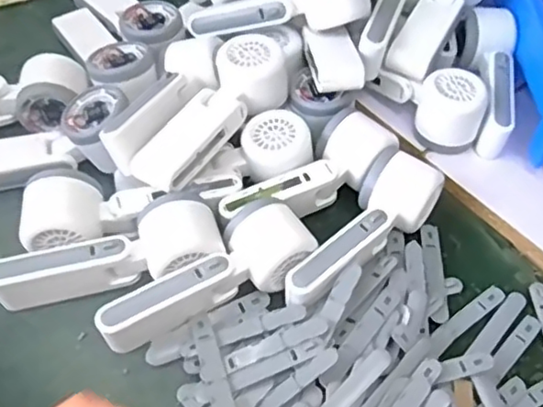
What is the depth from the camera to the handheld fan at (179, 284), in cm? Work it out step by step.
Edges: (94, 317), (224, 244)
True span parallel to the image plane ≈ 11.1 cm
Span in pixels = √((224 − 94)² + (317 − 244)²) = 149 px
Focal length ≈ 620 px
Depth = focal length × true span ÷ span in pixels = 620 × 11.1 ÷ 149 = 46.2 cm
